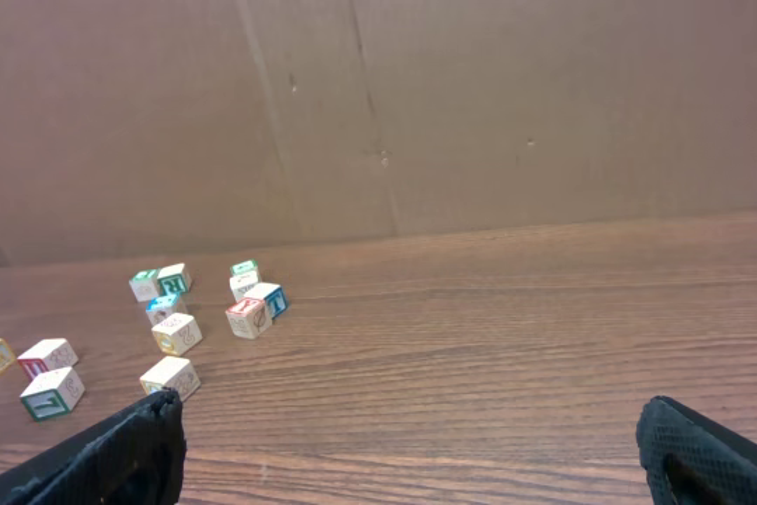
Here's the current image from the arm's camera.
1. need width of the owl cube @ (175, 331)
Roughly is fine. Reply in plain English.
To grasp the owl cube @ (175, 331), the gripper must open about 4 cm.
